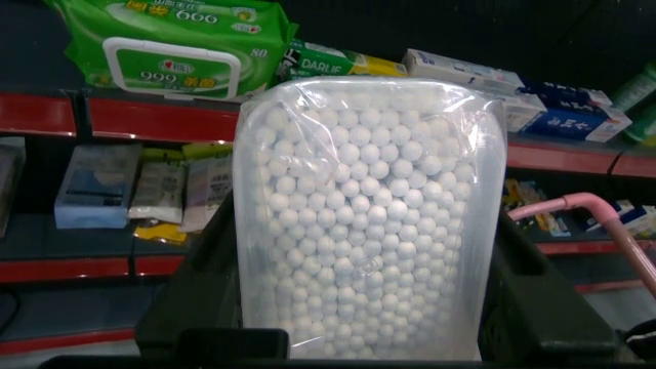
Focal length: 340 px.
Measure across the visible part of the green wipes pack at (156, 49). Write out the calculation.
True size ~ 22.0 cm
Opposite edges: (67, 49), (286, 49)
Size in the image = 286 - 67 = 219 px
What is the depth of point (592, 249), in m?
1.08
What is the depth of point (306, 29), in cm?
58.7
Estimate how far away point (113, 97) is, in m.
0.35
